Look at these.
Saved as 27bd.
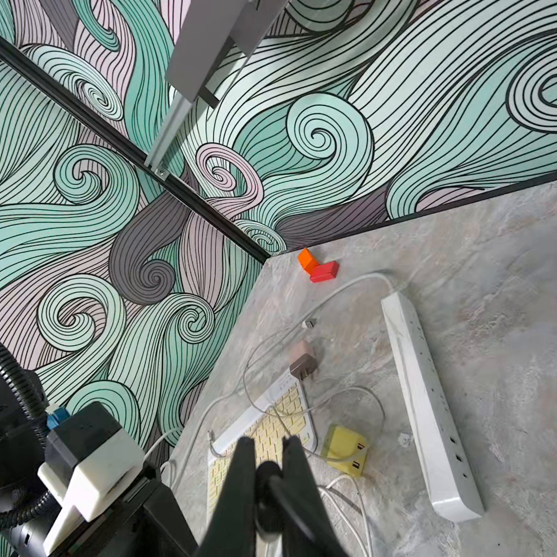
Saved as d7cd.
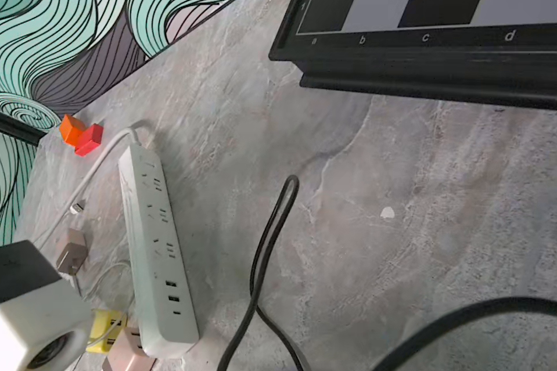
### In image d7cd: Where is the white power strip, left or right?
Left.

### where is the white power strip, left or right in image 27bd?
Right.

